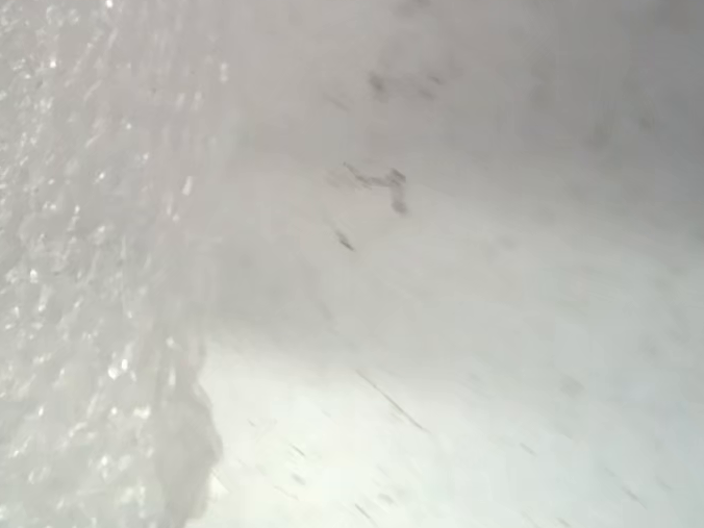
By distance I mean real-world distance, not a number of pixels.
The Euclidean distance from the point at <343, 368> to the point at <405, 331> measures 2 centimetres.
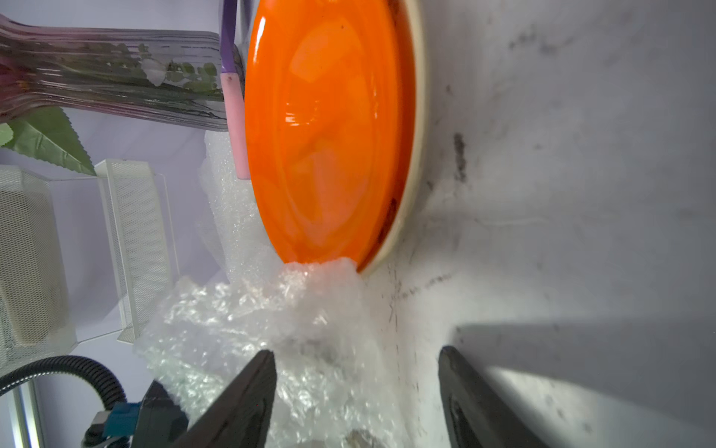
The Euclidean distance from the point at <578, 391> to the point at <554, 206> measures 5 centimetres.
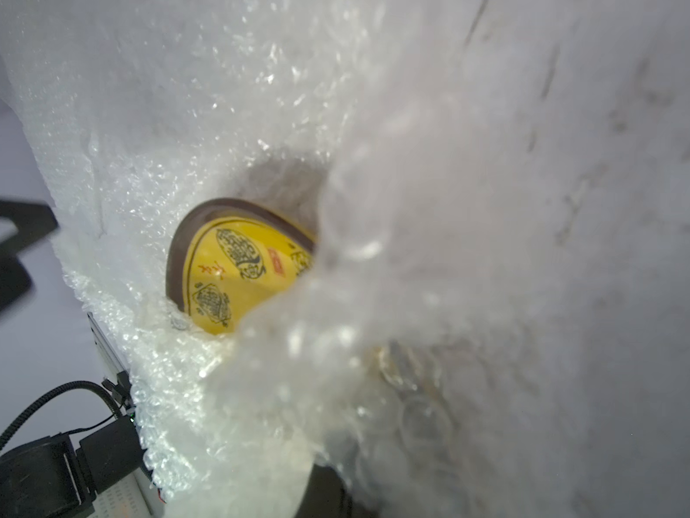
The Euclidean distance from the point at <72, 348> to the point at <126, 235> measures 56 centimetres.
